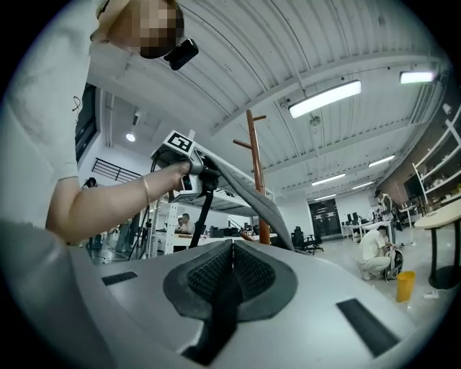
how much deeper in the frame is the point at (x=307, y=242) than the pole at pixel (x=255, y=173)
I need it in m. Just the number.
3.20
how much further is the point at (x=269, y=172) than the point at (x=299, y=155) from the cam
I need it in m. Just the number.
0.54
How far back is the point at (x=326, y=218) relative to the point at (x=238, y=130), as seen by the camera (m)? Just the number.
1.96
Depth reading at the point at (x=204, y=134) (m)? Just the number.
2.09
distance from camera to the point at (x=271, y=160) (m)? Just the number.
2.84
